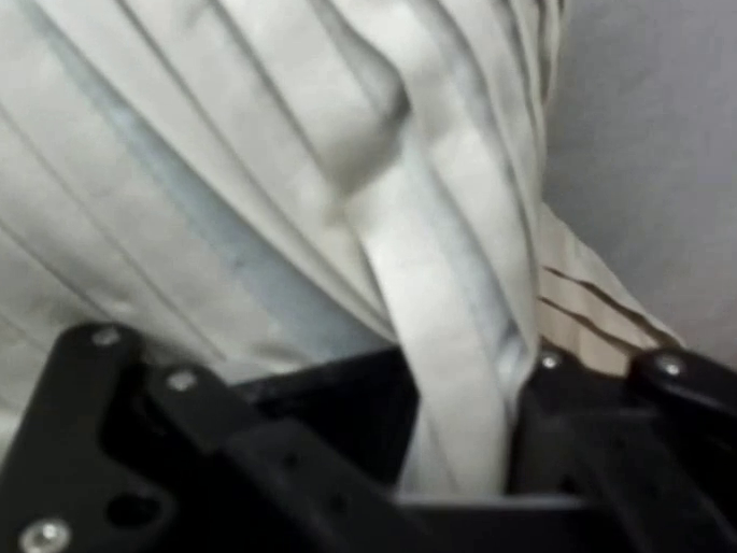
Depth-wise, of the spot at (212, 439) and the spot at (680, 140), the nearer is the spot at (212, 439).
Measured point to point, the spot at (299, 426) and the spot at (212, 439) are 12 mm apart.
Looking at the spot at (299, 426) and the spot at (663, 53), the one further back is the spot at (663, 53).
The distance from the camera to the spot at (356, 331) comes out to 129 mm.
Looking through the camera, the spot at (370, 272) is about 123 mm away.
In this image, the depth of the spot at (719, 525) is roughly 88 mm.
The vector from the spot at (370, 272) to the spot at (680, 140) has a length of 382 mm.
